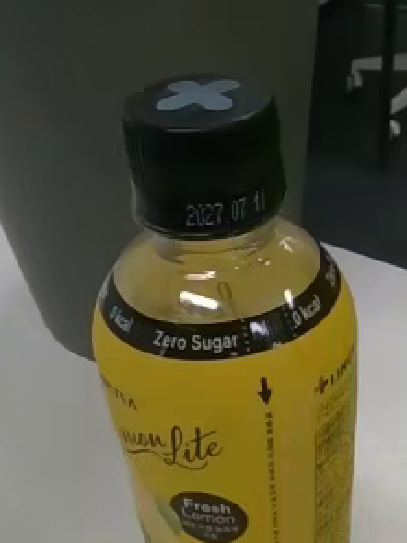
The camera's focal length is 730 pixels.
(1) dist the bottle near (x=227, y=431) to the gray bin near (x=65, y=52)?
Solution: Around 0.179 m
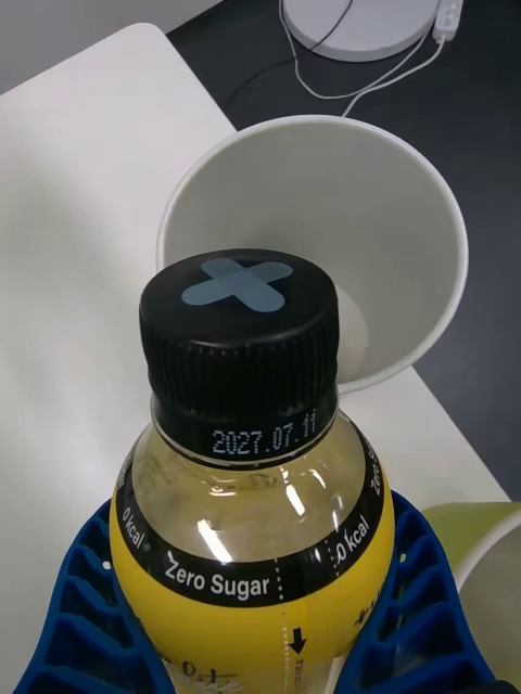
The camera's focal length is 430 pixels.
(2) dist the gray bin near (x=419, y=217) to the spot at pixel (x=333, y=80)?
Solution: Around 1.449 m
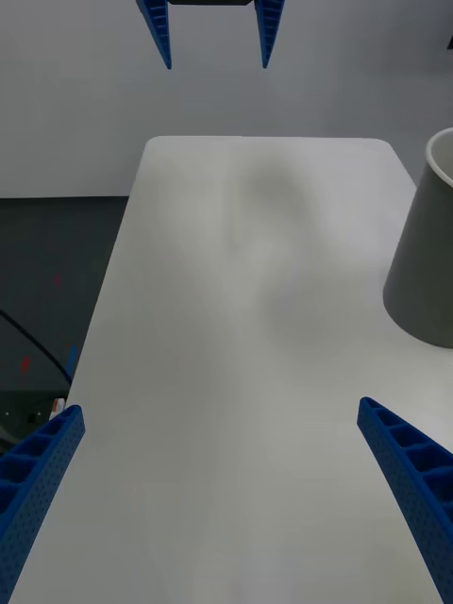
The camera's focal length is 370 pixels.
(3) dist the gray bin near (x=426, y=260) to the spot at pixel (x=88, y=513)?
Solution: Around 0.466 m
